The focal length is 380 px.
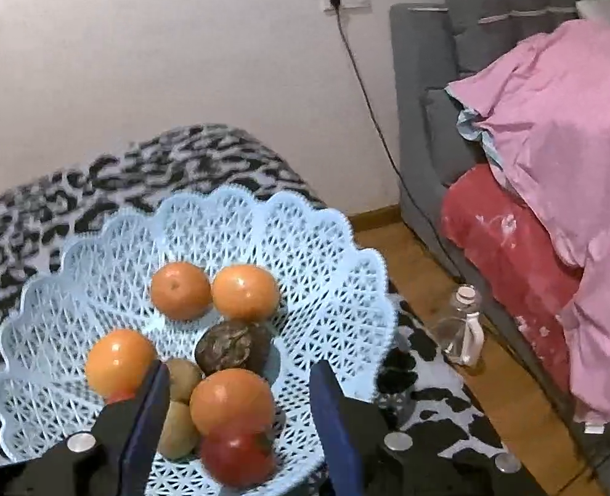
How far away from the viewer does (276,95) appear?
117.0cm

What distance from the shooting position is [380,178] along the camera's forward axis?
145.5cm

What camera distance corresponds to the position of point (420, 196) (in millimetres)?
1356

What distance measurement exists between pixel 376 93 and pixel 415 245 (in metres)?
0.59

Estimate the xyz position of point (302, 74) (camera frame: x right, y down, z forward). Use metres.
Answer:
(0.010, -0.568, 1.160)

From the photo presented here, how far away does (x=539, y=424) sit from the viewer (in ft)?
2.59

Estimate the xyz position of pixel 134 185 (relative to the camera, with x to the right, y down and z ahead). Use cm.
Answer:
(-19.4, -7.5, 40.1)

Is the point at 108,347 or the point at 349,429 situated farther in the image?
the point at 108,347

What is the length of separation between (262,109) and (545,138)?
86.1 centimetres

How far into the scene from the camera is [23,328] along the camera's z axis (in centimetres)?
17.4

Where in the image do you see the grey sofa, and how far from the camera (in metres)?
[424,76], 1.152 metres

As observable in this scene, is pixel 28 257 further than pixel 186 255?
Yes

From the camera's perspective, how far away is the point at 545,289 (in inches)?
31.41

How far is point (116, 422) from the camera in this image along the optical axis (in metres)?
0.07

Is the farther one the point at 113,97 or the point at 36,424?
the point at 113,97

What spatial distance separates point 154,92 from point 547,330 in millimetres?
1283

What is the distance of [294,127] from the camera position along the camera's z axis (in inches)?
49.06

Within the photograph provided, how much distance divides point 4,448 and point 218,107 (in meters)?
1.17

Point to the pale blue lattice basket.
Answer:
(302,241)
